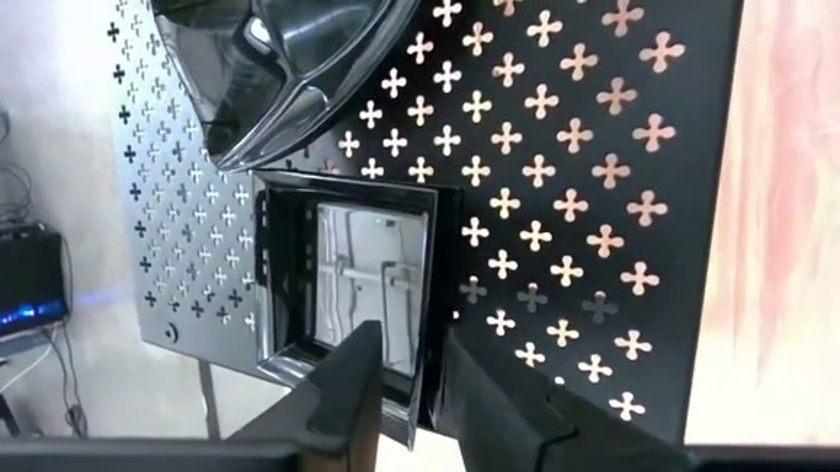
Along the image's vertical axis, the rack @ 564,190 is displaced from the square plate @ 362,296 in this direction: up.
The rack @ 564,190 is placed, relative to the square plate @ 362,296, to the right in this shot.
